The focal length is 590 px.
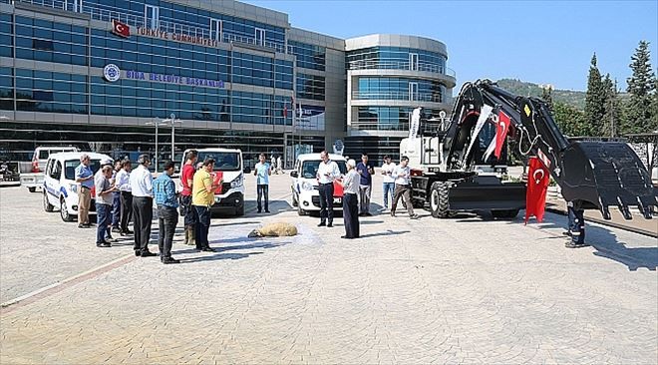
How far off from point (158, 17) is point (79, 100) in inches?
467

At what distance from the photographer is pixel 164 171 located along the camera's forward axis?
10.9m

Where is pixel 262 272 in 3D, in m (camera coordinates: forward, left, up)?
(9.85, 1.10, -1.50)

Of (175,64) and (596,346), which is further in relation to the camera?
(175,64)

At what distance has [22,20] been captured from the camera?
45719 millimetres

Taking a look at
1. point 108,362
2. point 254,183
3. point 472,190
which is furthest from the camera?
point 254,183

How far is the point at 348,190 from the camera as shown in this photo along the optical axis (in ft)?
45.3

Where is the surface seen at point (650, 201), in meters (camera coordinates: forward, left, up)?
(9.63, -5.21, -0.32)

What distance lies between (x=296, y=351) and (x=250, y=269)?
4070 millimetres

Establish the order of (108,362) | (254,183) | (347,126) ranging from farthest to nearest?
(347,126) → (254,183) → (108,362)

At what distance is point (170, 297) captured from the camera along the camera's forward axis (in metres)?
8.23

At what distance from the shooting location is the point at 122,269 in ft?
33.2

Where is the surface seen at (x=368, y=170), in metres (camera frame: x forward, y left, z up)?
(19.12, -1.27, 0.40)

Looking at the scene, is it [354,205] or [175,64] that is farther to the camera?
[175,64]

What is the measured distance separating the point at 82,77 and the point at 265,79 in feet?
71.2

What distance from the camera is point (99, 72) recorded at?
167ft

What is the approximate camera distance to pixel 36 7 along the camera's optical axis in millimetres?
46312

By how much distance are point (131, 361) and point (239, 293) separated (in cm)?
269

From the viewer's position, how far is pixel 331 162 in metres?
15.6

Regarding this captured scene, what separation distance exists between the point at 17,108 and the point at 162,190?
41.3 m

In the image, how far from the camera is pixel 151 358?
5.94 metres

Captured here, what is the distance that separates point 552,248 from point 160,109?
48.5m

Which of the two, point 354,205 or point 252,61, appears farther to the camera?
point 252,61
